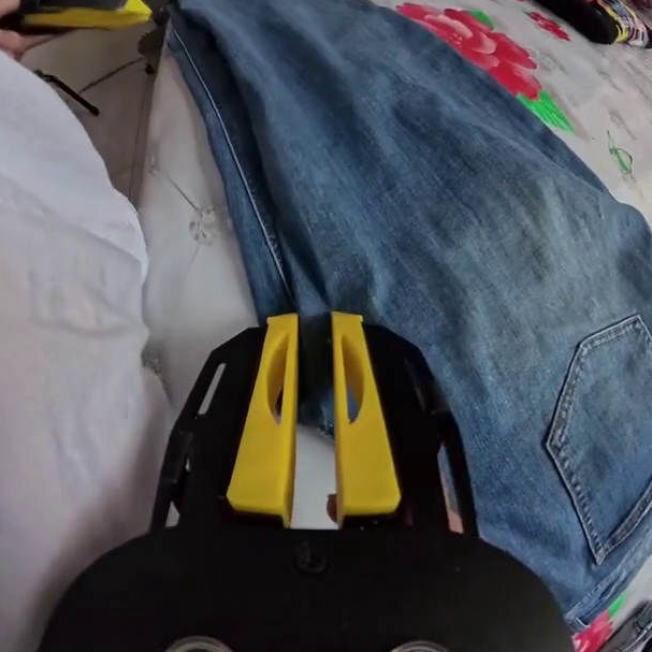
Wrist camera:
> what depth is the surface at <558, 461> at
(Unit: centimetres) Number only.
16.5
> So is the surface at <264, 461> further from the camera than 12 cm, would you say?
No.
> ok so the surface at <264, 475> and the surface at <510, 502>, which one is further away from the camera in this shot
surface at <510, 502>
